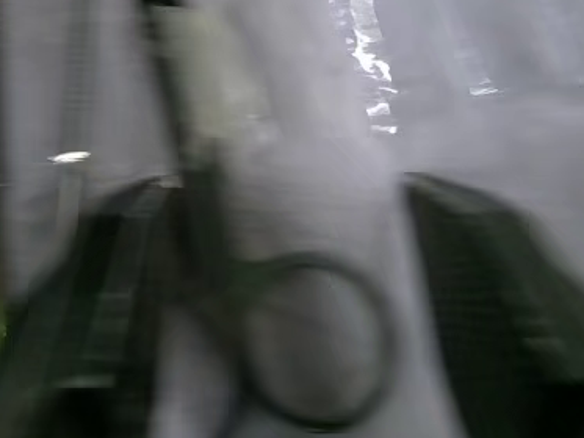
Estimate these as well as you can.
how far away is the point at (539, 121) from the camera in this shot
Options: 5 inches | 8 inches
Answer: 5 inches
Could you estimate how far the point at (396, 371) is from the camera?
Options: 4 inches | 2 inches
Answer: 4 inches
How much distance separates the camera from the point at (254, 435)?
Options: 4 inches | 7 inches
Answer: 4 inches
